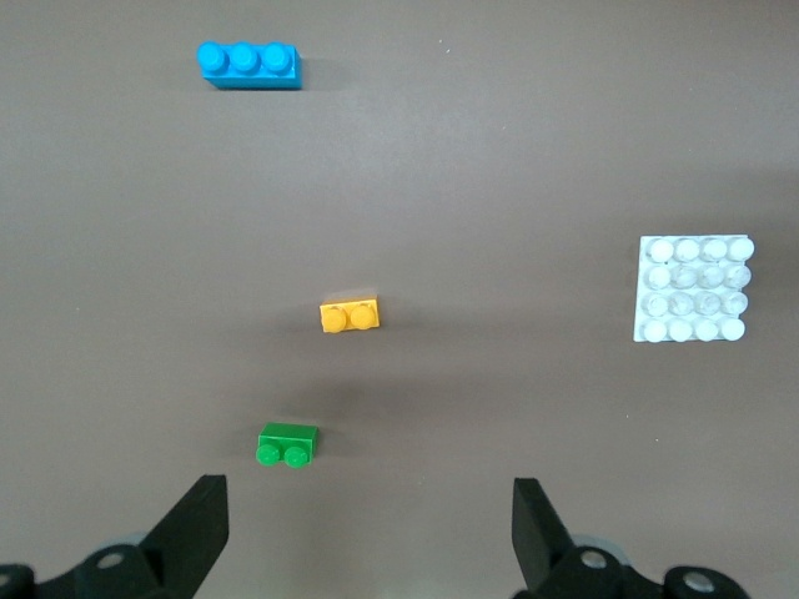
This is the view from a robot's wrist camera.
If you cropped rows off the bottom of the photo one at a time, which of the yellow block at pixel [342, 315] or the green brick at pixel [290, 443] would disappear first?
the green brick
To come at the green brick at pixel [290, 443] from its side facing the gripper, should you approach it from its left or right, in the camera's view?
right
